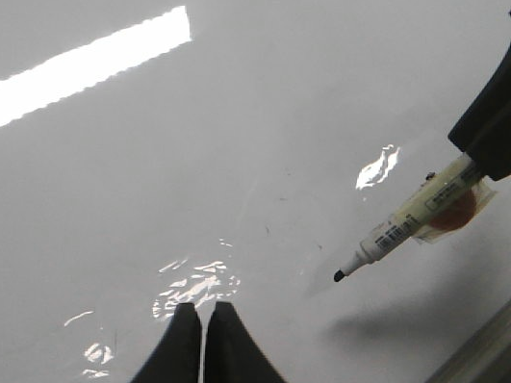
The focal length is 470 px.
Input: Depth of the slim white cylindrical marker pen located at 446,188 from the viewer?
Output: 23.1 cm
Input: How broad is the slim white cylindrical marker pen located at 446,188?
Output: 1.4 cm
